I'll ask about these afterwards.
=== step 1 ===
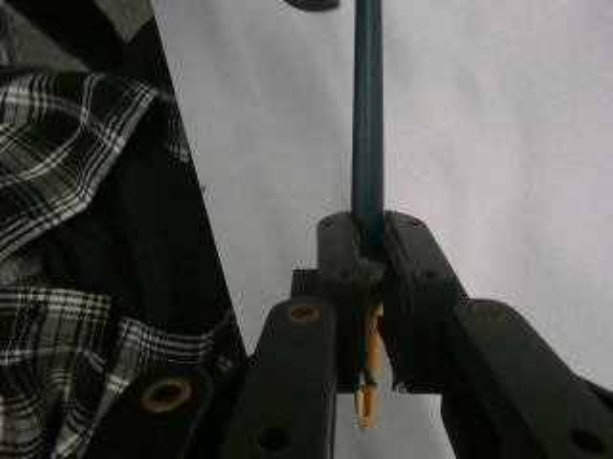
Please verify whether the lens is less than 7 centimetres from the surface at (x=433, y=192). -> nope
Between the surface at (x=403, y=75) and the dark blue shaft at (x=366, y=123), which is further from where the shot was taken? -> The surface at (x=403, y=75) is the farther one.
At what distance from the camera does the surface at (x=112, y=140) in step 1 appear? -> About 25.2 centimetres from the camera.
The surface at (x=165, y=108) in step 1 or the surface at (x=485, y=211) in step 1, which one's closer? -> It's the surface at (x=485, y=211) in step 1.
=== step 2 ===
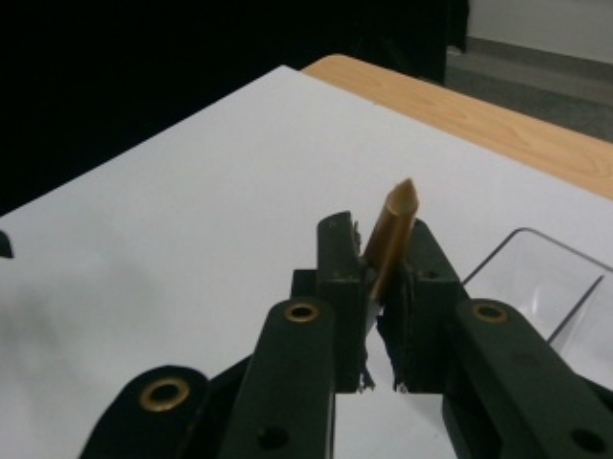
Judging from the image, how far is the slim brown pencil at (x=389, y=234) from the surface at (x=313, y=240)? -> roughly 29.0 centimetres
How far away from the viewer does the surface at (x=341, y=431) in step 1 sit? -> Its depth is about 17.5 centimetres.
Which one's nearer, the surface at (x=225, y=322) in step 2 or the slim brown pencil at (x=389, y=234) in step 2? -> the slim brown pencil at (x=389, y=234) in step 2
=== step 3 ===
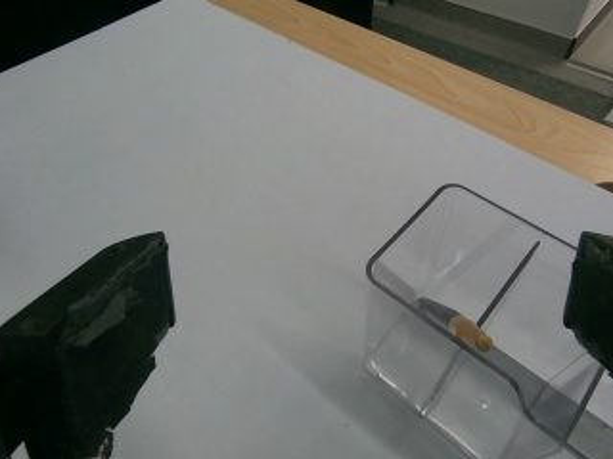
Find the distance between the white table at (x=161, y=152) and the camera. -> That's 35.3 centimetres.
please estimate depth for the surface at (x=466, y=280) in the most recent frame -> Around 20.4 centimetres.
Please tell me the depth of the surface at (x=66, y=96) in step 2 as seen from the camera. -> It's roughly 81.6 centimetres from the lens.
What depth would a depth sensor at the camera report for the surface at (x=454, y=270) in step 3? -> Close to 20.5 centimetres.
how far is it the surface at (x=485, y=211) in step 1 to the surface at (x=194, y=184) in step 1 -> Straight line: 17.9 centimetres.
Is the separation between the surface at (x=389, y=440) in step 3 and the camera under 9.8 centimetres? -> nope
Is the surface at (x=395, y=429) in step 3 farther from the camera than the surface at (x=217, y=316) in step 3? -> nope
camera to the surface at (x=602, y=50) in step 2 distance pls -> 137.6 centimetres or so.
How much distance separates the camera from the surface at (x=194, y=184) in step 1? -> Around 26.9 centimetres.
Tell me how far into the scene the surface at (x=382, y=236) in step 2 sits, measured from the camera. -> Around 8.5 centimetres.
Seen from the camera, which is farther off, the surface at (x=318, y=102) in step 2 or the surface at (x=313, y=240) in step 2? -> That's the surface at (x=318, y=102) in step 2.
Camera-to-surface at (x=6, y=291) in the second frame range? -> 41.5 centimetres from the camera.
